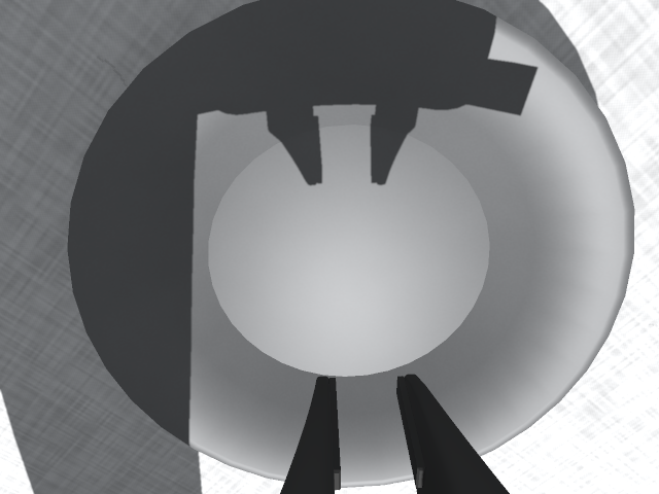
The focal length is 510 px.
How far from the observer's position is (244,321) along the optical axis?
6.76 inches

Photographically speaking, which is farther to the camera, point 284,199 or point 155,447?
point 155,447

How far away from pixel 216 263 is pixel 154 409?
5.1 centimetres

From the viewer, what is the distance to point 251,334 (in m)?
0.174

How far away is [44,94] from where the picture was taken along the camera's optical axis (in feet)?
0.469

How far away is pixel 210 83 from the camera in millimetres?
126

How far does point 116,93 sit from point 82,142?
0.019 metres

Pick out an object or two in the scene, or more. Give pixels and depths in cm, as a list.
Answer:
- plate [350,230]: 15.8 cm

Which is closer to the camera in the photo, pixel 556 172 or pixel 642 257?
pixel 556 172

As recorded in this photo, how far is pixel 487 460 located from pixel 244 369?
0.108m

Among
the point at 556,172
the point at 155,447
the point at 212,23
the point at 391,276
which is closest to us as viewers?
the point at 212,23

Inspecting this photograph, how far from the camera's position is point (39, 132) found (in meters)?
0.148

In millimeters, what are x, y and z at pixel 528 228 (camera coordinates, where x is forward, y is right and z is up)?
(153, 60, 5)

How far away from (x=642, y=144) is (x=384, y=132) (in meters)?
0.078

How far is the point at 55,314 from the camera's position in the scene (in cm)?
17.4

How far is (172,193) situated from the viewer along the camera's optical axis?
5.71 inches

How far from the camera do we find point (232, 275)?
16.4 centimetres

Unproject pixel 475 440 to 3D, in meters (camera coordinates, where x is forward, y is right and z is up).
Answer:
(0.175, 0.050, -0.066)
